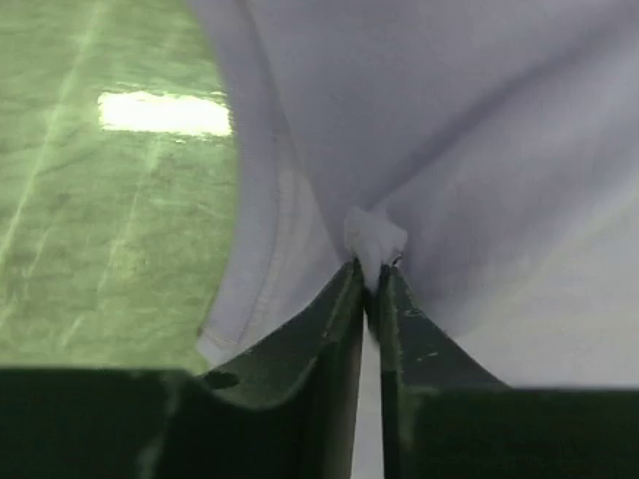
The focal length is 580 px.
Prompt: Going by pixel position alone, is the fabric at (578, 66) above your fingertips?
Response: Yes.

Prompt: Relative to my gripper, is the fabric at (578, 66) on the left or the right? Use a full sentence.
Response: To grasp the fabric at (578, 66), the jaws have to slide right.

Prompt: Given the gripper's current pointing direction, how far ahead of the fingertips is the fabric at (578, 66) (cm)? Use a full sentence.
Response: Depth-wise, along the approach, the fabric at (578, 66) lies in front of the fingers by 11.2 cm.

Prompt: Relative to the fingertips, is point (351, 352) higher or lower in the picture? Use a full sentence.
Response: Point (351, 352) is lower in the picture.

